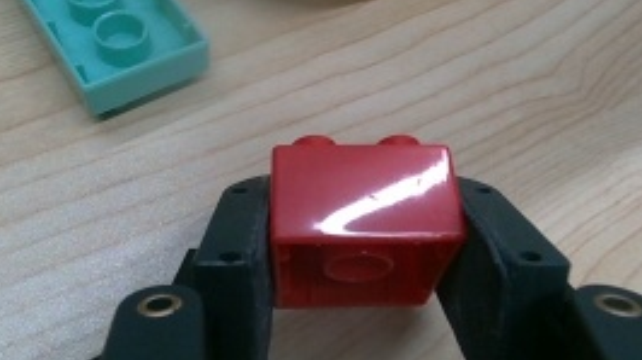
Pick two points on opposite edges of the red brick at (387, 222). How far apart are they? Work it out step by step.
Real span ≈ 3.0 cm
Endpoints: (271, 222), (464, 222)
Span in the image = 464 − 271 = 193 px
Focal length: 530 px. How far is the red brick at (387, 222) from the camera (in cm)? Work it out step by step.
Depth = focal length × real span / span in the image = 530 × 3.0 / 193 = 8.2 cm
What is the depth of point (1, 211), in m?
0.112
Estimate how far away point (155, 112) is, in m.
0.131
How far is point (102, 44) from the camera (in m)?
0.124
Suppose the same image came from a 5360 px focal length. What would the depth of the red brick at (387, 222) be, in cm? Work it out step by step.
Depth = focal length × real span / span in the image = 5360 × 3.0 / 193 = 83.3 cm
